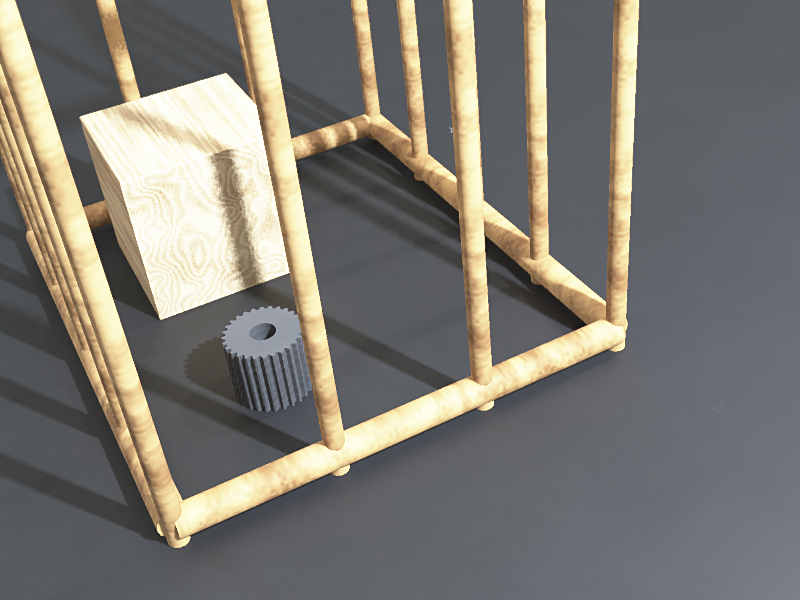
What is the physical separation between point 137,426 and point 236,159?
0.419ft

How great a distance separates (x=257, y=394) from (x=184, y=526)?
0.057 meters

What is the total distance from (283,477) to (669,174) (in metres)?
0.221

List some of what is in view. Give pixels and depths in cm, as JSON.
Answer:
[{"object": "block", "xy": [189, 192], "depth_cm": 37.3}]

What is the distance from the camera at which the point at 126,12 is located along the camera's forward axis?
64.6 centimetres

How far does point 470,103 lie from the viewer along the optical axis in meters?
0.275

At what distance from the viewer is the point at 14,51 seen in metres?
0.215

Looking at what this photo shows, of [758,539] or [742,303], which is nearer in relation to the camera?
[758,539]

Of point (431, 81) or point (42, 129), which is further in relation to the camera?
point (431, 81)

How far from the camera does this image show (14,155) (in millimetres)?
321

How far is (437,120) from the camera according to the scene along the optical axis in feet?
1.635

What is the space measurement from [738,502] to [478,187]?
11.6 cm

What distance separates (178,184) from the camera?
37.0 cm

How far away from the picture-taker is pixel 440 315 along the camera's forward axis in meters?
0.382

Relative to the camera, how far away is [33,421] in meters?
0.357

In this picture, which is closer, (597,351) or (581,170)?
(597,351)

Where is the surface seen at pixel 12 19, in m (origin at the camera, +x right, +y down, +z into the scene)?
(-0.077, -0.056, 0.212)

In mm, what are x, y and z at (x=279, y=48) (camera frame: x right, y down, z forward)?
(-66, -137, 581)
